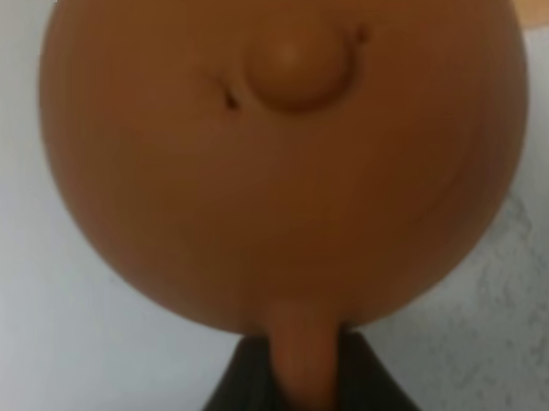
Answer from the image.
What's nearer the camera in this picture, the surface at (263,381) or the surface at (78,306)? The surface at (263,381).
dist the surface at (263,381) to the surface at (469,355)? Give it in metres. 0.094 m.
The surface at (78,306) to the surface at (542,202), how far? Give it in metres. 0.122 m.
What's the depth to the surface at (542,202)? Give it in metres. 0.180 m.
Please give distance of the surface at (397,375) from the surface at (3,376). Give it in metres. 0.096 m.
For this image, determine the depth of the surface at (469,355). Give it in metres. 0.175 m.
